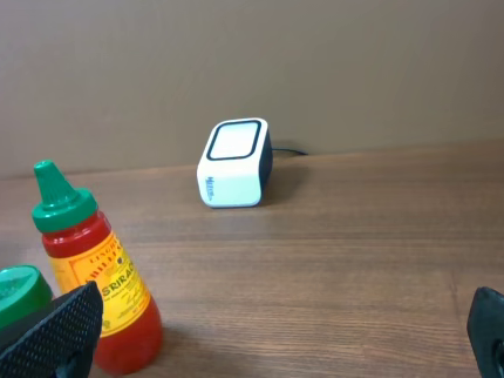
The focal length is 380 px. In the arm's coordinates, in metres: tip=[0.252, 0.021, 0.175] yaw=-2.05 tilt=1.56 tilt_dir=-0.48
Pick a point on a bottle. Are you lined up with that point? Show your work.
Bottle: pixel (84, 250)
Where the gripper would land if lowered straight down: below the image
Offset right in the image ≈ -0.153 m
Offset up in the image ≈ 0.140 m
Image right, in the arm's axes = (cos(yaw), sin(yaw)) = (cos(-2.05), sin(-2.05)) = (-0.461, -0.887)
Image up, in the arm's axes = (-sin(yaw), cos(yaw)) = (0.887, -0.461)
Move = offset right × image right + offset up × image up = -0.153 × (-0.461, -0.887) + 0.140 × (0.887, -0.461) = (0.195, 0.071) m
Goal = tip + move = (0.252, 0.021) + (0.195, 0.071) = (0.447, 0.092) m
Distance to move = √(0.195² + 0.071²) = 0.208 m
Lined up (within 0.02 m)? 0.208 ≥ 0.02, so no
